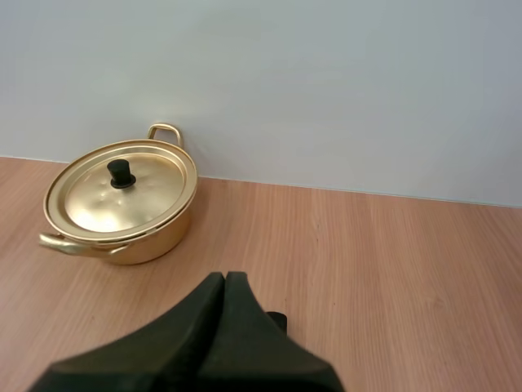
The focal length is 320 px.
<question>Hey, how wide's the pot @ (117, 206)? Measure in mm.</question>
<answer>171</answer>
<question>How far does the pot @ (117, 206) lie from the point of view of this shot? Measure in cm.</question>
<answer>34.0</answer>
